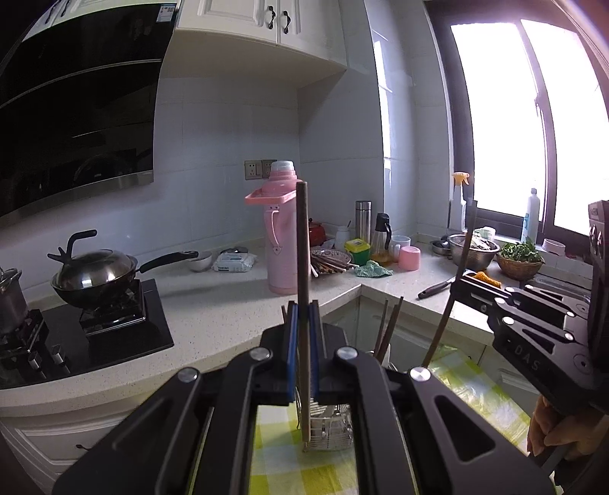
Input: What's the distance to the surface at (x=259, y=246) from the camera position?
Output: Approximately 111.2 cm.
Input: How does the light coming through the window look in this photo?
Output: The window is overexposed, with the view outside washed out to bright white.
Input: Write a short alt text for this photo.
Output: A gripper holds a stick upright in a white-tiled kitchen with a corner counter.
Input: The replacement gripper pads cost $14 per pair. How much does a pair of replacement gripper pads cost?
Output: A pair of replacement gripper pads costs $14.
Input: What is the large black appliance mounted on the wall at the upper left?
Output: A range hood
